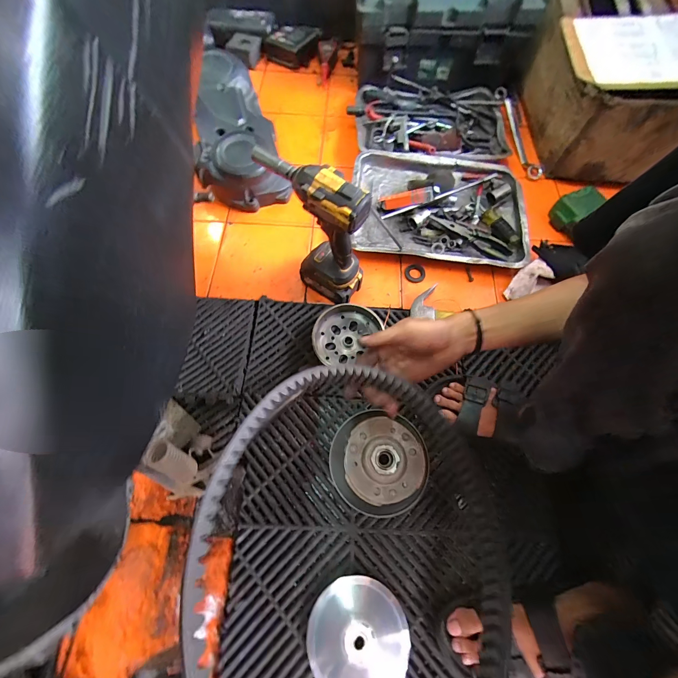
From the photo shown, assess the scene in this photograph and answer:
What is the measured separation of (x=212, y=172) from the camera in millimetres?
640

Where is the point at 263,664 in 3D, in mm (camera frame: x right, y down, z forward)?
(-101, 434, 402)

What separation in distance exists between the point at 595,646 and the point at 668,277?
1.418 ft

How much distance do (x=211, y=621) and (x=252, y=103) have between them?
100.8cm

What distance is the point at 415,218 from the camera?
0.653m

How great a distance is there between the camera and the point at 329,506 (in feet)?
1.588

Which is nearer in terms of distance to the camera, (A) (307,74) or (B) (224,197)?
(B) (224,197)

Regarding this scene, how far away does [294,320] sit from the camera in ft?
1.964

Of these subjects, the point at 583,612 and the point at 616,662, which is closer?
the point at 616,662

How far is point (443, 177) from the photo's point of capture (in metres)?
0.663

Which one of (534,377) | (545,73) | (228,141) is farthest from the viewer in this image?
(545,73)

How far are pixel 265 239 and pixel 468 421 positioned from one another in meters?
0.545

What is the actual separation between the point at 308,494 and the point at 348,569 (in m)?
0.119

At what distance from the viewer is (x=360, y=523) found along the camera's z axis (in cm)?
47.4

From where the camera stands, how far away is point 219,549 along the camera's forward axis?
0.450 m

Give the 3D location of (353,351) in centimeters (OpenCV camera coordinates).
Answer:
(2.8, 2.5, 57.7)

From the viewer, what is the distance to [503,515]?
481 millimetres

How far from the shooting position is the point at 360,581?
0.438 metres

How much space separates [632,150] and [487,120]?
322mm

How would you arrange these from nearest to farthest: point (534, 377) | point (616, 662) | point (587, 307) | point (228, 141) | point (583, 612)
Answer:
point (587, 307)
point (616, 662)
point (583, 612)
point (534, 377)
point (228, 141)

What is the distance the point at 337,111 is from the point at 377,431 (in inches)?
33.34

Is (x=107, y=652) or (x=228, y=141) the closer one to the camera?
(x=107, y=652)

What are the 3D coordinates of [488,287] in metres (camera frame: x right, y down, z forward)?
(0.318, -0.109, 0.642)
